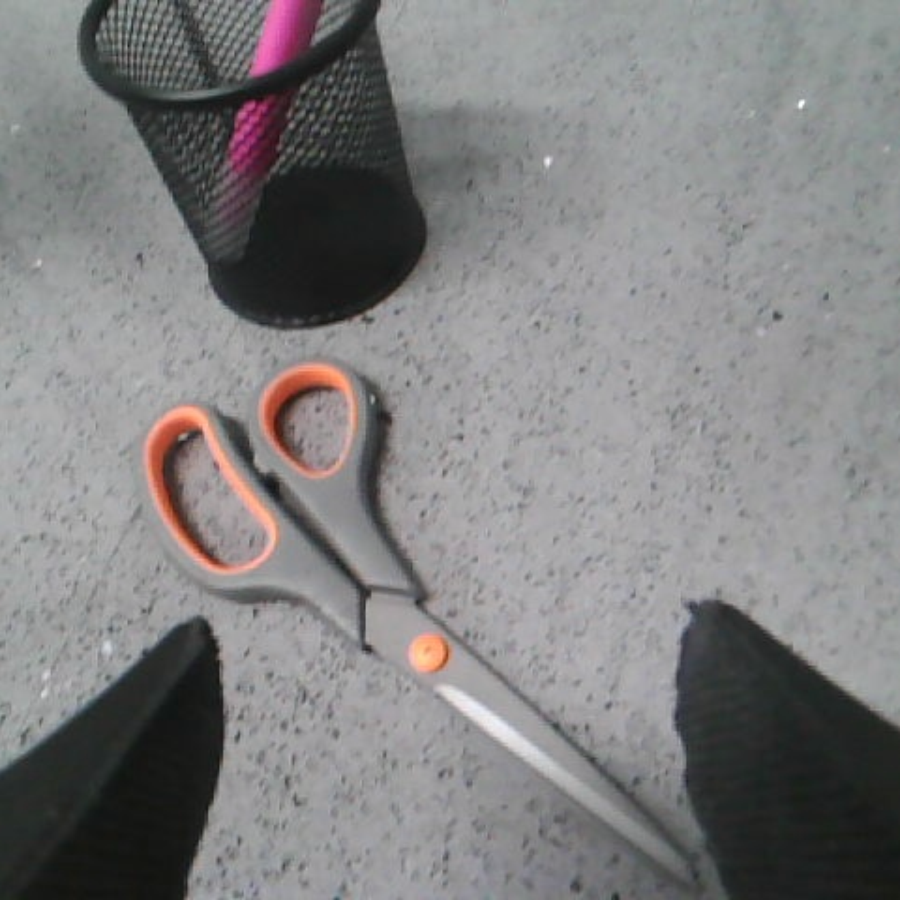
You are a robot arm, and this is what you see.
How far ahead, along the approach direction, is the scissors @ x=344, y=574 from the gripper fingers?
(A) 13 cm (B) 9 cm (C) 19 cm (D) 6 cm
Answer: A
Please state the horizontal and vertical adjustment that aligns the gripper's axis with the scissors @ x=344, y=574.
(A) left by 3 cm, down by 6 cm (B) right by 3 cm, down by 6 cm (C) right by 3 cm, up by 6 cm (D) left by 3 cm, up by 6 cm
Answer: A
